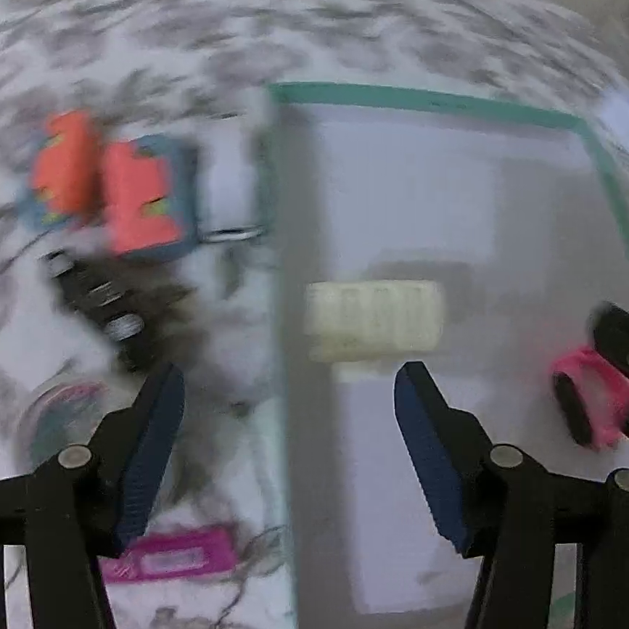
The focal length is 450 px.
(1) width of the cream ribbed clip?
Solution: 1.2 inches
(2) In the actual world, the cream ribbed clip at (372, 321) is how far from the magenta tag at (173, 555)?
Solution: 5.1 inches
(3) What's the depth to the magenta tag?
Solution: 6.0 inches
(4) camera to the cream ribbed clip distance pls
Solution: 6.5 inches
